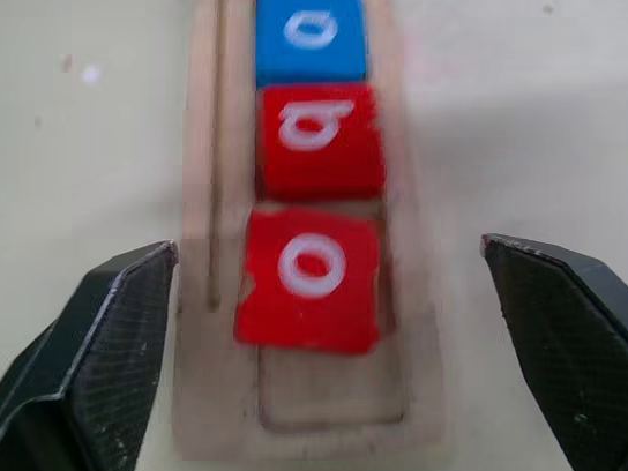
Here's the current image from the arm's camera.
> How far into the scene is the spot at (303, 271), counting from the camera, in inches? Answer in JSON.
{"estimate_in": 3.7}
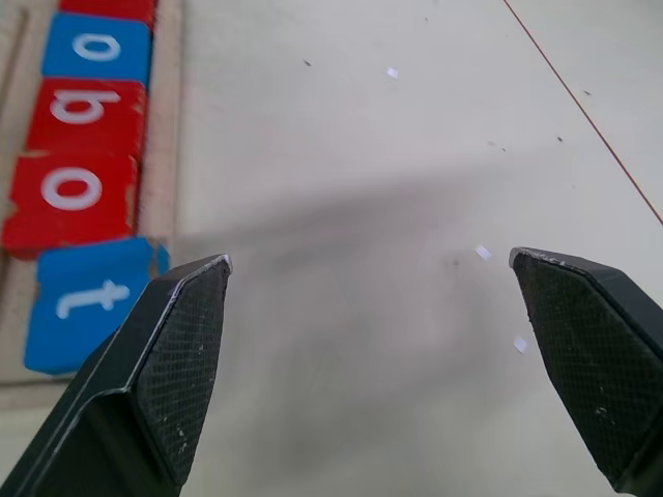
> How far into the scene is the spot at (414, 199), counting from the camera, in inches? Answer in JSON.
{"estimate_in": 5.5}
